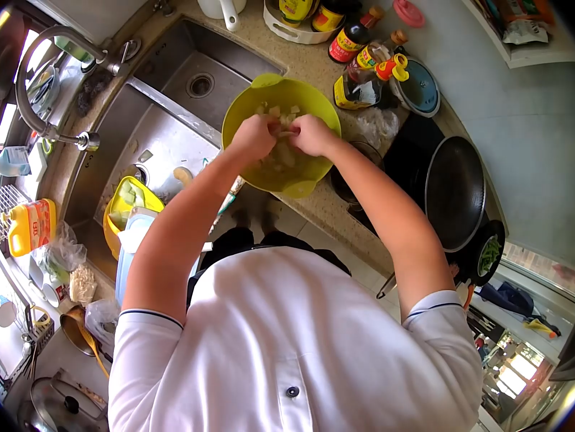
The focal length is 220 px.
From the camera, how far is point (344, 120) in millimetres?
525

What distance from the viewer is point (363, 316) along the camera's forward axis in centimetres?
24.1

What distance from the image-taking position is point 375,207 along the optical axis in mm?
337

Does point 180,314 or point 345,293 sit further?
point 345,293

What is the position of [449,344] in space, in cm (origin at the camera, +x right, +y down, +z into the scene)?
(18.3, 14.4, 16.6)

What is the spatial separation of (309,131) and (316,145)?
0.110ft

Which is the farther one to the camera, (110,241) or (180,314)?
(110,241)

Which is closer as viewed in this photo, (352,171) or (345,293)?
(345,293)

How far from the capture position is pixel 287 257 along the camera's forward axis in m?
0.37

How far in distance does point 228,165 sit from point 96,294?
2.180 ft

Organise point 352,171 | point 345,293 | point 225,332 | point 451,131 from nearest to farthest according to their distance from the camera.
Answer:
point 225,332 < point 345,293 < point 352,171 < point 451,131

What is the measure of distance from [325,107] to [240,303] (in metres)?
0.40

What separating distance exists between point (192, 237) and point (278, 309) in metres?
0.15

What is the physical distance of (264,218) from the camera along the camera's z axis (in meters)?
1.29

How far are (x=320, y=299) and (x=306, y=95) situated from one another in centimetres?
39.0

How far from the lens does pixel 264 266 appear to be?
350 millimetres

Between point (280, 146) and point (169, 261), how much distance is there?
352 millimetres

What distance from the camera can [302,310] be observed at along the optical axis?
0.26 meters

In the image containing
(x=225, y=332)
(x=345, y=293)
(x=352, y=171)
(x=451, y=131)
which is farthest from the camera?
(x=451, y=131)

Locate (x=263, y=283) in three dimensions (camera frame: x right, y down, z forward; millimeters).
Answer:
(-35, 99, 312)

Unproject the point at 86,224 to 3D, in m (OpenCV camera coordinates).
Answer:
(-0.813, 0.040, 0.616)

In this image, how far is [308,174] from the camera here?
1.609ft

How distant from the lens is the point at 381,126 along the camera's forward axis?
50.5cm
